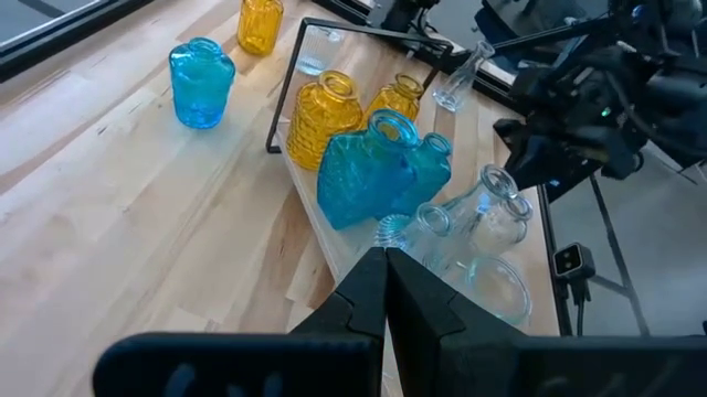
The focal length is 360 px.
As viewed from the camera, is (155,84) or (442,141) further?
(155,84)

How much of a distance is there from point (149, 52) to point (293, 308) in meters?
0.40

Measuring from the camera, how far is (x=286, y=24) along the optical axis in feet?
2.16

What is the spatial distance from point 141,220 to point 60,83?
0.667 feet

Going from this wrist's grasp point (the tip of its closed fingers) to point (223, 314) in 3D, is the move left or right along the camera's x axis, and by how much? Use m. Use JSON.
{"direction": "left", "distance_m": 0.132}

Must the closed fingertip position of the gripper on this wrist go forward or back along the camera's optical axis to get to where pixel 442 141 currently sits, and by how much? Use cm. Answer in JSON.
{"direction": "forward", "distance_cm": 24.8}

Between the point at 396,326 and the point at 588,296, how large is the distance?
0.53 meters

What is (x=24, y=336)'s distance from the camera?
0.27 m

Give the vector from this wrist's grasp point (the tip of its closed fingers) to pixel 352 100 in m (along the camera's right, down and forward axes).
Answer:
(-0.013, -0.121, 0.253)

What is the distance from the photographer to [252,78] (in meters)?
0.54

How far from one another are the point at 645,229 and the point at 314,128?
3.19m

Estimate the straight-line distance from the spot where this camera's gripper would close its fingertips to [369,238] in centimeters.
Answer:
28.2

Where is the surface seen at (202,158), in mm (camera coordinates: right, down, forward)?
(-180, -51, 420)

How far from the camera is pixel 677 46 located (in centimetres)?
34.1

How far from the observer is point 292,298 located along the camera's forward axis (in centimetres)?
36.5

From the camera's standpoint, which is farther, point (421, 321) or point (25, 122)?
point (25, 122)

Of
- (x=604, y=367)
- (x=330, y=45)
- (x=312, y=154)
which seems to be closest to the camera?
(x=604, y=367)

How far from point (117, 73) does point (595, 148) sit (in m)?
0.55

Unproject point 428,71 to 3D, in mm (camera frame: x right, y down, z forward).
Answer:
(157, -285, 777)

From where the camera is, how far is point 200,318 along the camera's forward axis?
1.053ft

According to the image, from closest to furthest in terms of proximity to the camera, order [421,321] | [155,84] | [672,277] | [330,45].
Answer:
[421,321]
[155,84]
[330,45]
[672,277]

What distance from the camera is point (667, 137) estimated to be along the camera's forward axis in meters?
0.34

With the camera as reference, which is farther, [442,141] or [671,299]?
[671,299]

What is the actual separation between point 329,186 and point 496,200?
150 millimetres

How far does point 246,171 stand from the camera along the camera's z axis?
43.4 centimetres

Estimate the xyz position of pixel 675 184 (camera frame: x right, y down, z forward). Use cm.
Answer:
(302.0, -16.1, 334.3)

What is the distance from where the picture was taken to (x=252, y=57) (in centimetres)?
56.4
